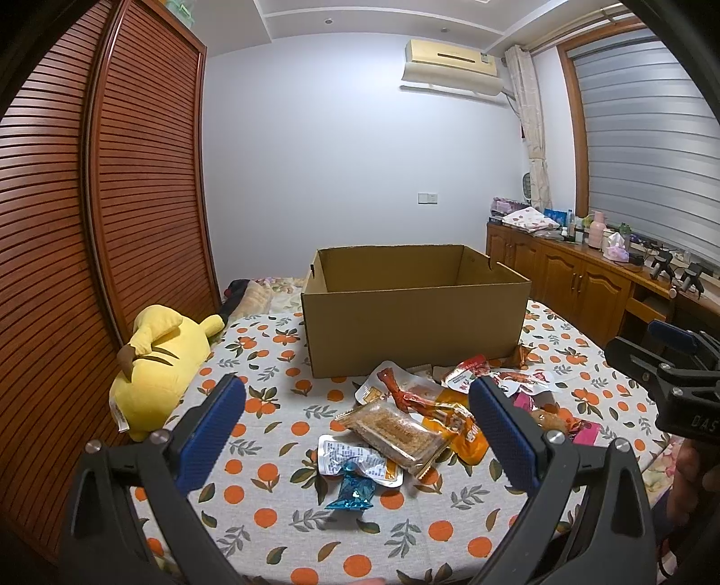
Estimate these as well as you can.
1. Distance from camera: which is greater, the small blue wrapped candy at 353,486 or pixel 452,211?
pixel 452,211
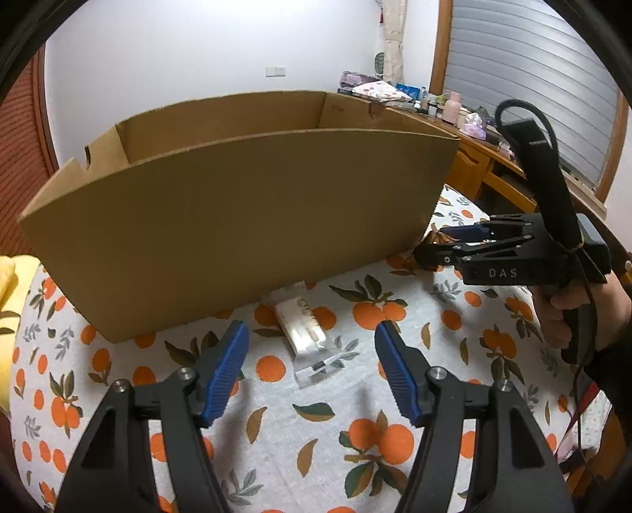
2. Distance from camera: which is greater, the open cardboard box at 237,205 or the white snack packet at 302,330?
the white snack packet
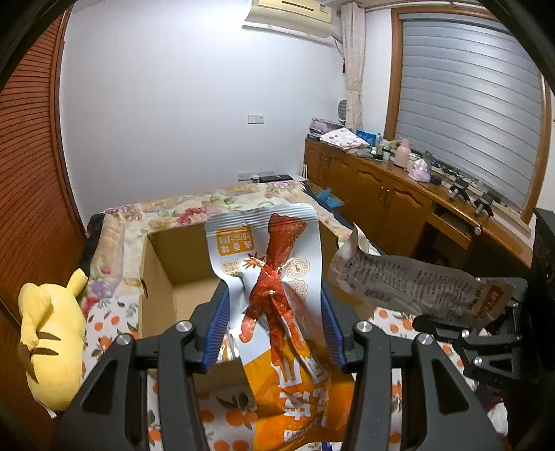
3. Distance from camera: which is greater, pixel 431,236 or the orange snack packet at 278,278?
pixel 431,236
